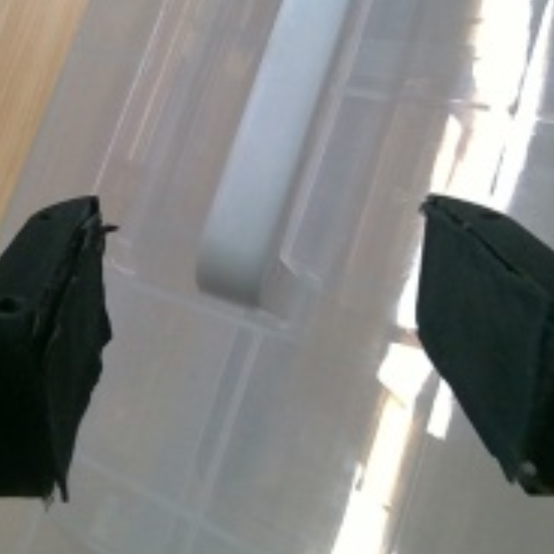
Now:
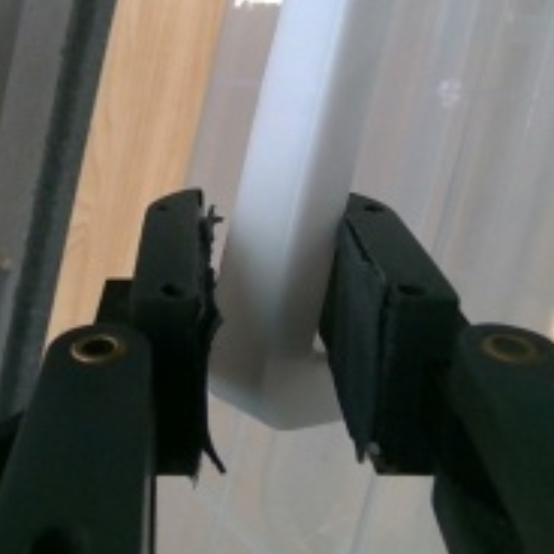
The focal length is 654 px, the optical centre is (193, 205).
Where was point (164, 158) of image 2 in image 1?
[1, 176]
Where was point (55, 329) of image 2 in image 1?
out of view
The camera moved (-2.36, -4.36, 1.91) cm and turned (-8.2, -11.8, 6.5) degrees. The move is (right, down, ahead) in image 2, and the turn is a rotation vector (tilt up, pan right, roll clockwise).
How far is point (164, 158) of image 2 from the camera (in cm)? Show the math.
Same point in image 1: (1, 176)
Lens distortion: small
With the camera's turn undone = (1, 176) rotated by (8.2, 11.8, -6.5) degrees = (132, 98)
Shift in y = 98 - 158 = -60 px
Pixels from centre = 98 - 205 = -107 px
Depth = (focal length * move down - pixels from centre * move ahead) / shift = (654 * (-4.36) - (-107) * 1.91) / (-60) = (-2851.44 - (-204.37)) / (-60) = -2647.07 / (-60) = 44.1 cm
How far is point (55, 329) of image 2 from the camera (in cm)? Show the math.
Same point in image 1: out of view, so can't triangulate
Estimated depth: about 50.2 cm
